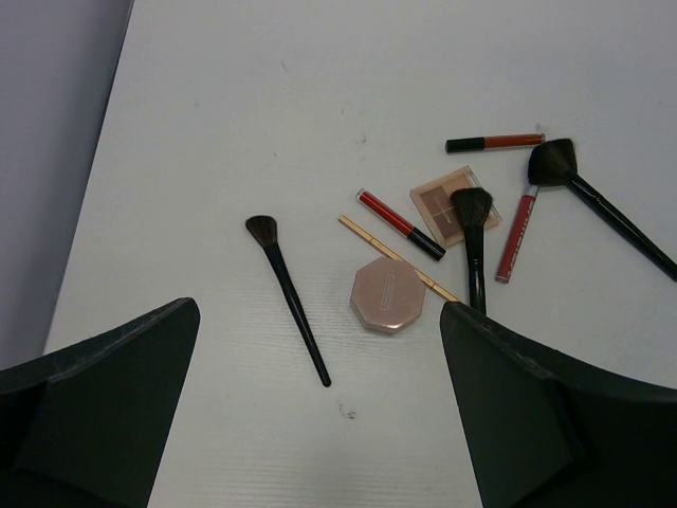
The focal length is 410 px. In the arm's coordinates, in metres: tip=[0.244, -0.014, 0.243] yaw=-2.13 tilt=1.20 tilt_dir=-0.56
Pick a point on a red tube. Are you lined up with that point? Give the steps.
Red tube: at (523, 216)
Where the gripper would land, going straight down: (328, 361)
Error right in the image ≈ 0.187 m
Error up in the image ≈ 0.136 m
Image right, in the arm's axes = (cos(yaw), sin(yaw)) = (cos(-2.13), sin(-2.13)) = (-0.531, -0.848)
Image up, in the arm's axes = (-sin(yaw), cos(yaw)) = (0.848, -0.531)
Move = error right × image right + error up × image up = 0.187 × (-0.531, -0.848) + 0.136 × (0.848, -0.531) = (0.016, -0.231) m
New position = tip + move = (0.244, -0.014) + (0.016, -0.231) = (0.260, -0.245) m
Distance to move = √(0.016² + (-0.231)²) = 0.232 m
Lined up (within 0.02 m)? 0.232 ≥ 0.02, so no
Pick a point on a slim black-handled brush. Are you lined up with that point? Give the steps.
Slim black-handled brush: at (261, 227)
Where the gripper would land, going straight down: (328, 361)
Error right in the image ≈ -0.065 m
Error up in the image ≈ 0.125 m
Image right, in the arm's axes = (cos(yaw), sin(yaw)) = (cos(-2.13), sin(-2.13)) = (-0.531, -0.848)
Image up, in the arm's axes = (-sin(yaw), cos(yaw)) = (0.848, -0.531)
Move = error right × image right + error up × image up = -0.065 × (-0.531, -0.848) + 0.125 × (0.848, -0.531) = (0.141, -0.011) m
New position = tip + move = (0.244, -0.014) + (0.141, -0.011) = (0.385, -0.025) m
Distance to move = √(0.141² + (-0.011)²) = 0.141 m
Lined up (within 0.02 m)? 0.141 ≥ 0.02, so no
